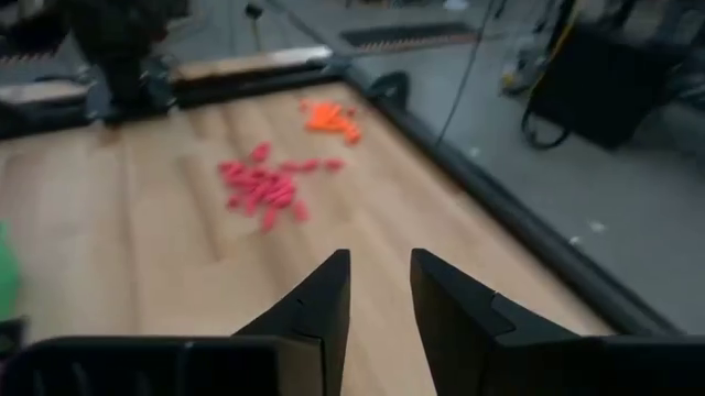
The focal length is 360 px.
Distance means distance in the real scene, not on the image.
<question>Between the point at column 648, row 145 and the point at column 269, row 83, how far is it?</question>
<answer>8.0ft</answer>
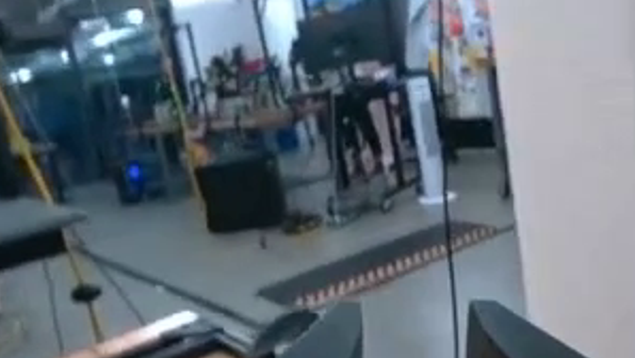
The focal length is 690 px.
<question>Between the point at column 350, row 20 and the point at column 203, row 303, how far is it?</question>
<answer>7.4ft</answer>
